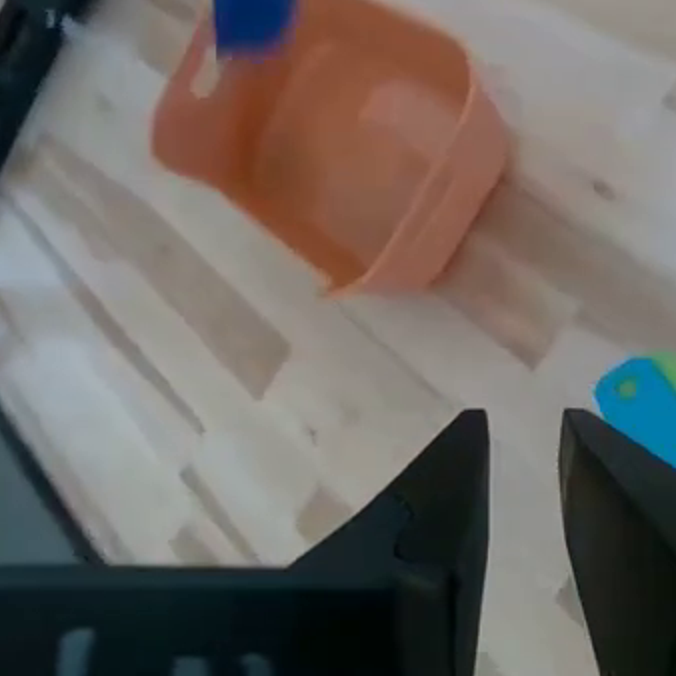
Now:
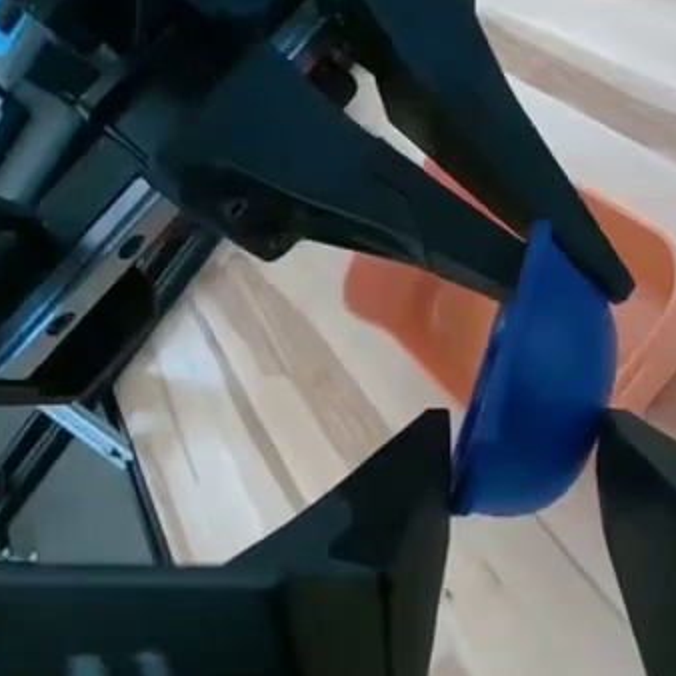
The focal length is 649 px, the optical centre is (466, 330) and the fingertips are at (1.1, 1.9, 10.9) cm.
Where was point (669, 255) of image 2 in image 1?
[461, 59]
